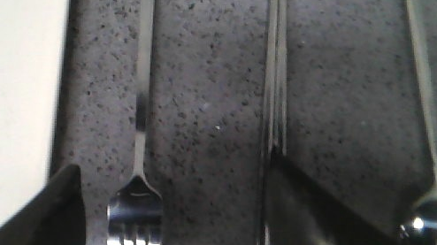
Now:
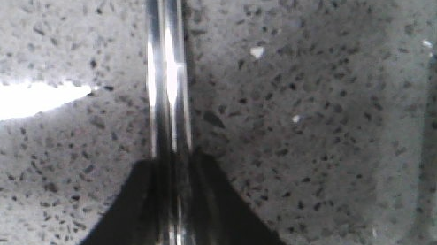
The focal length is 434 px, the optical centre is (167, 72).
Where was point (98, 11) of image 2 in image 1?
[218, 19]
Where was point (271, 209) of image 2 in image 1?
[311, 137]
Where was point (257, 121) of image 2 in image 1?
[302, 83]
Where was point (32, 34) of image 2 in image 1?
[183, 27]
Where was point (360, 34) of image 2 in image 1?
[355, 41]
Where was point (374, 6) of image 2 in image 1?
[361, 28]
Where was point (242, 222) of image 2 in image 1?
on the gripper
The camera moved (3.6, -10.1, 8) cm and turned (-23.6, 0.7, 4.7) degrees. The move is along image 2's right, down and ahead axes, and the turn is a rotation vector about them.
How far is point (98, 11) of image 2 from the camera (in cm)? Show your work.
Match in image 1: (218, 19)
Lens distortion: small
Without the rotation = (218, 19) rotated by (23.6, -0.7, -4.7) degrees = (207, -189)
Disparity in y = -189 - 11 = -200 px
Pixels from centre = -189 - 72 = -261 px
Depth = (focal length * move down - pixels from centre * move ahead) / disparity = (434 * (-10.1) - (-261) * 8) / (-200) = (-4383.4 - (-2088)) / (-200) = -2295.4 / (-200) = 11.5 cm
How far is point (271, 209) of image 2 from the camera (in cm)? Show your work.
Match in image 1: (311, 137)
Lens distortion: small
Without the rotation = (311, 137) rotated by (23.6, -0.7, -4.7) degrees = (307, -57)
Disparity in y = -57 - 209 = -266 px
Pixels from centre = -57 - 72 = -129 px
Depth = (focal length * move down - pixels from centre * move ahead) / disparity = (434 * (-10.1) - (-129) * 8) / (-266) = (-4383.4 - (-1032)) / (-266) = -3351.4 / (-266) = 12.6 cm
